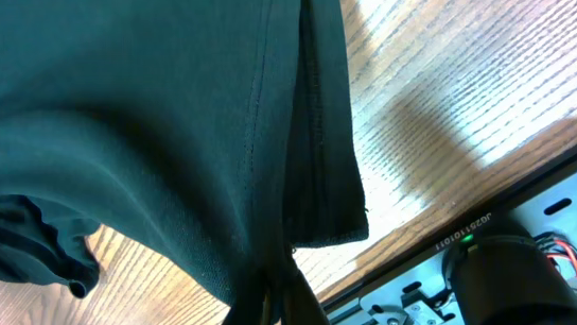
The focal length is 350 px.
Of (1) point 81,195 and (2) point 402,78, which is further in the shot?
(1) point 81,195

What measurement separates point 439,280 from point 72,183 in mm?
322

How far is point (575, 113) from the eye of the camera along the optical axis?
0.738 feet

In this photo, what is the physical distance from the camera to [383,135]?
25.1 cm

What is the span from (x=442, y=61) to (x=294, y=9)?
0.332 ft

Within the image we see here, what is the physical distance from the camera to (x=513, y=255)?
21.2 cm

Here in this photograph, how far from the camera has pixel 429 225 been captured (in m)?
0.251

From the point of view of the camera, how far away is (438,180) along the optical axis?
25.9 centimetres

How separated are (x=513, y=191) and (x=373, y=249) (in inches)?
4.09

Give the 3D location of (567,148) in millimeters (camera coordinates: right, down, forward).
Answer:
(187, -10, 235)

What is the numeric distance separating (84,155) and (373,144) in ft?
0.825

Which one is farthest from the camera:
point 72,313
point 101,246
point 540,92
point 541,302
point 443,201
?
point 72,313

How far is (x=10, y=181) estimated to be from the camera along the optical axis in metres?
0.332

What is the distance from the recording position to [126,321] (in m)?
0.393

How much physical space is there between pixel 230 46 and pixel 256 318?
0.695ft

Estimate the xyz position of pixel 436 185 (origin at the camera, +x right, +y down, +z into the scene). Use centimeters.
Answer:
(11.0, 1.7, 26.1)

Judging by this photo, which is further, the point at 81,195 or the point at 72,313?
the point at 72,313

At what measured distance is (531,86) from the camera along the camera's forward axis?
0.222 metres

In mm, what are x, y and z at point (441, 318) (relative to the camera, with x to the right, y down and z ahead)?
(73, 74, 166)

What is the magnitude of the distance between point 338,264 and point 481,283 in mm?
111

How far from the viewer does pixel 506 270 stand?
0.200m

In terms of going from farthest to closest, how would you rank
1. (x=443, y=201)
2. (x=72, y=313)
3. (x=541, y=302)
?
(x=72, y=313) > (x=443, y=201) > (x=541, y=302)

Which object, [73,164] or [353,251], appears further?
[73,164]
